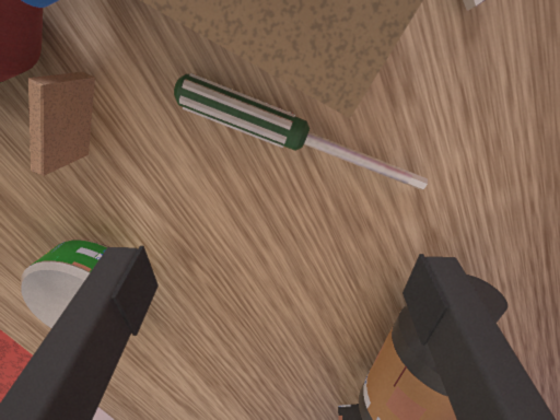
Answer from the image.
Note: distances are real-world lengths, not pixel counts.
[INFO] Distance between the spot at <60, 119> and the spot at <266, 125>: 4 in
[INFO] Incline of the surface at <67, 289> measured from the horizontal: 0 deg
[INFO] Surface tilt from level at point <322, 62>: 0 deg
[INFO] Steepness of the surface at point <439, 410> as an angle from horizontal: 6 deg
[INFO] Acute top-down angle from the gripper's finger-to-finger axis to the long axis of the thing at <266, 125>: 18 deg
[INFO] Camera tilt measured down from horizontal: 60 deg
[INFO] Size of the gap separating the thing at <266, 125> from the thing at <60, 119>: 2 in
